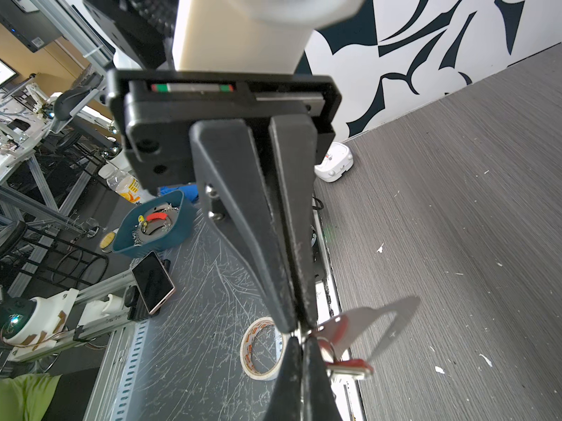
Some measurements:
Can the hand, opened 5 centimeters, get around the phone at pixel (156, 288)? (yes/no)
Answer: No.
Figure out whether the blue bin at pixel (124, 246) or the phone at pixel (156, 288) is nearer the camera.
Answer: The phone.
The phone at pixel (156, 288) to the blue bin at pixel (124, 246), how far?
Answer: 0.222 meters.
